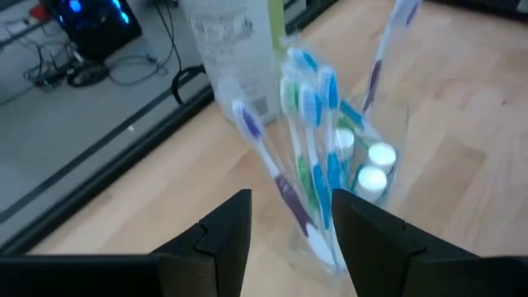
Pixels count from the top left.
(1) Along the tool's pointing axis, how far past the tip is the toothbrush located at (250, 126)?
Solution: Estimated 7.8 centimeters.
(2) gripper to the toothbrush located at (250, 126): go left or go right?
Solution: It's left for the toothbrush located at (250, 126).
